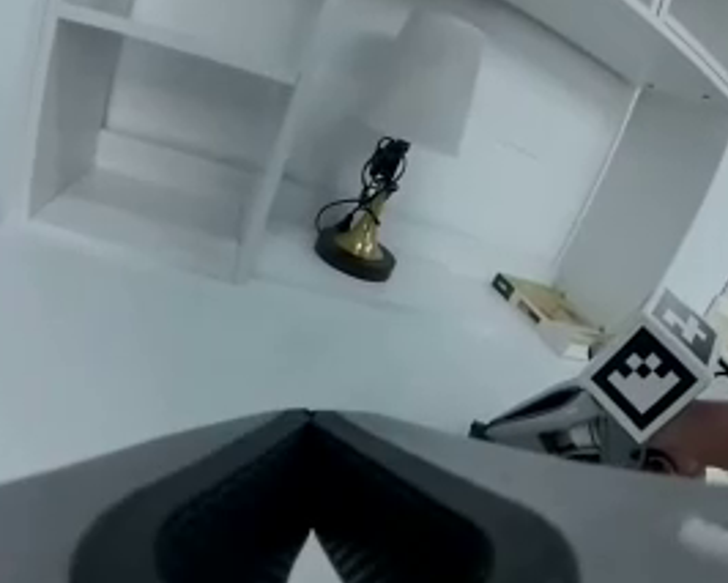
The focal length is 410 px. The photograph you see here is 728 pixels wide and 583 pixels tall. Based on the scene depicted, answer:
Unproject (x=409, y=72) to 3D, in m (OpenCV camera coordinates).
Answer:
(0.064, -0.274, 0.477)

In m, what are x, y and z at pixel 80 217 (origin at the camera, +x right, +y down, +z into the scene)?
(-0.344, -0.080, 0.427)

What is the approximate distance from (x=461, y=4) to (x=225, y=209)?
0.522 metres

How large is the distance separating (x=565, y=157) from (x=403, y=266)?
41.7cm

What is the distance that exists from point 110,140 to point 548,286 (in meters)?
0.920

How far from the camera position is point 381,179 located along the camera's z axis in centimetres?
58.9

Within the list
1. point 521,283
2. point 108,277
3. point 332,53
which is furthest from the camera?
point 521,283

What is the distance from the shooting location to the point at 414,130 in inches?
19.45

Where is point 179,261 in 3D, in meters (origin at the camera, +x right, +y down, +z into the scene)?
(-0.216, -0.031, 0.454)

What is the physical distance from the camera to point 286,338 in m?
0.443

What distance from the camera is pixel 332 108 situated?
62.4 cm

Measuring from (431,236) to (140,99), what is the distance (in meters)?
0.567

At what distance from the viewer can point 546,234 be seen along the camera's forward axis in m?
0.877

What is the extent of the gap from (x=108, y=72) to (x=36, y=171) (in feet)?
0.716

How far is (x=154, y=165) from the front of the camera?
58.0 cm

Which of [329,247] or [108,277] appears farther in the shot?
[329,247]

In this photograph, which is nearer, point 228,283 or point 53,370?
point 53,370

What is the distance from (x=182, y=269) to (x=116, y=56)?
352 millimetres

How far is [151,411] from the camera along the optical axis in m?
0.287

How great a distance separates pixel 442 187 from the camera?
752mm

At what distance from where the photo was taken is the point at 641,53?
54.8 cm

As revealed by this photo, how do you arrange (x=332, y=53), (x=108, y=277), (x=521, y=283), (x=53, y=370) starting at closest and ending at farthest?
1. (x=53, y=370)
2. (x=108, y=277)
3. (x=332, y=53)
4. (x=521, y=283)

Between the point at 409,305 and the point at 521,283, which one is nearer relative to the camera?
the point at 409,305
